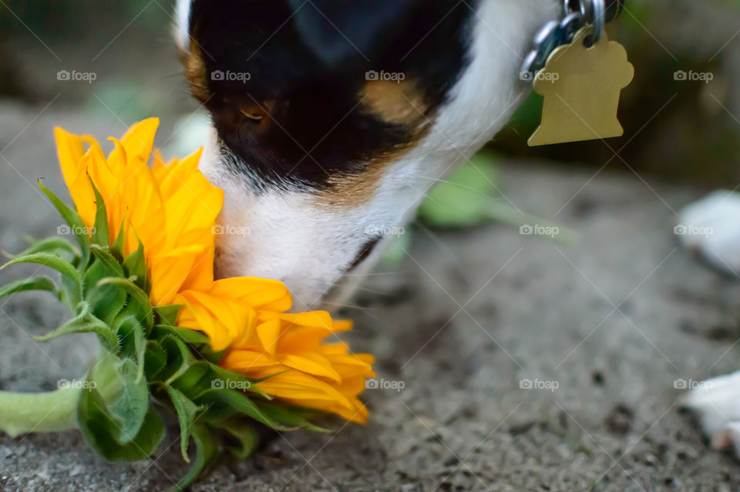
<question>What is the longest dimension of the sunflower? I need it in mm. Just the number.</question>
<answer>120</answer>
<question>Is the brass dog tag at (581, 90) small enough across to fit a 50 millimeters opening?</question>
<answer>Yes</answer>
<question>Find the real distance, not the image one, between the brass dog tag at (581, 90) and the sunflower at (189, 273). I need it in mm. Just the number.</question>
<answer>134</answer>
